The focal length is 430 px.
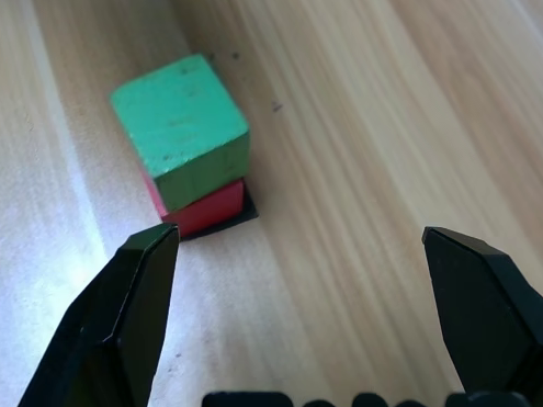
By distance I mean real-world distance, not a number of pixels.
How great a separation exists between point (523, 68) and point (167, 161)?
9.83 inches

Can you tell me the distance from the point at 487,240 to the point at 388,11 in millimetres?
164

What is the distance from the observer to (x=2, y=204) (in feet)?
0.728

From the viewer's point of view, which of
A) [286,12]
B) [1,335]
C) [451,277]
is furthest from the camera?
[286,12]

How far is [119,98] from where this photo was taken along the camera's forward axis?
0.161 metres

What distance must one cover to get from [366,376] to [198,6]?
242 millimetres

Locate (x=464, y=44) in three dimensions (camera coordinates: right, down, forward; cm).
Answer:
(12.6, -10.4, 28.8)

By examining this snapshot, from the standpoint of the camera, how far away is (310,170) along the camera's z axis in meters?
0.244

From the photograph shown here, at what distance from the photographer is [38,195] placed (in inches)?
8.88

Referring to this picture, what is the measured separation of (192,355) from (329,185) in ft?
0.375

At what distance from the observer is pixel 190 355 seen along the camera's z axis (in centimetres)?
20.2

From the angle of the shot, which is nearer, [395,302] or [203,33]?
[395,302]

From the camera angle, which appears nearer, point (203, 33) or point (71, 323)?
point (71, 323)

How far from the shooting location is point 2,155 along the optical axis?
232 mm

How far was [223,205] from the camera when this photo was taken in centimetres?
20.8

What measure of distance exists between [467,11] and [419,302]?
205 millimetres

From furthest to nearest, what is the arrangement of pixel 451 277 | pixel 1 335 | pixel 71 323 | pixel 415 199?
pixel 415 199
pixel 1 335
pixel 451 277
pixel 71 323

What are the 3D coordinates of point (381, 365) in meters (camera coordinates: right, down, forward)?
(0.053, 0.078, 0.207)

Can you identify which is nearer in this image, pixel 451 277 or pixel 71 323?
pixel 71 323

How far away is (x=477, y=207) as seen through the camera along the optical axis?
24.4cm

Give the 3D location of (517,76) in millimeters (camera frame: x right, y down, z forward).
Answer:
(157, -81, 281)

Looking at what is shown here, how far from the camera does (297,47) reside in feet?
0.907

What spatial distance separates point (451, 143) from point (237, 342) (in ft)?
0.551
